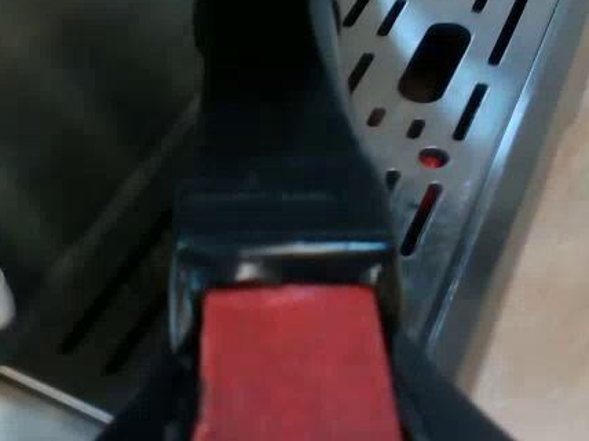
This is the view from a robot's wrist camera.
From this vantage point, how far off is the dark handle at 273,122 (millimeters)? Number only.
118

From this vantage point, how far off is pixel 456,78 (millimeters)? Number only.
340

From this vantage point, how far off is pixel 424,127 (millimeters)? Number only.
324

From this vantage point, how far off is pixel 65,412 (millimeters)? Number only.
234

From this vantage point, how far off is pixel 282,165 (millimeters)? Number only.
110

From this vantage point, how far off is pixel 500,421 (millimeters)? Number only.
301

